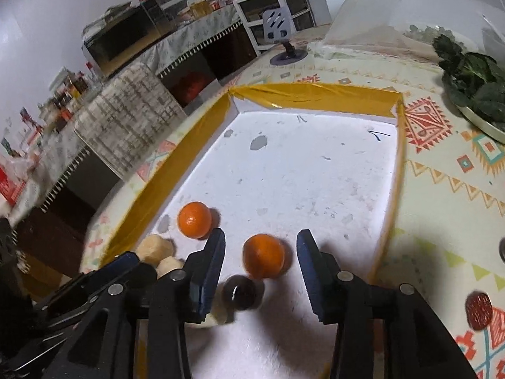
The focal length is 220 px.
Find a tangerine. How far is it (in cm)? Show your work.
Location: (195, 217)
Edges: (194, 201), (194, 238)
Apparent size = 238 - 201 = 37 px
Physical size ~ 3.4 cm
Distance from the camera = focal length * physical size / apparent size = 220 * 3.4 / 37 = 20.2 cm
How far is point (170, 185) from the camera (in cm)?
24.6
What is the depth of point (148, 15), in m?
0.843
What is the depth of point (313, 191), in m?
0.187
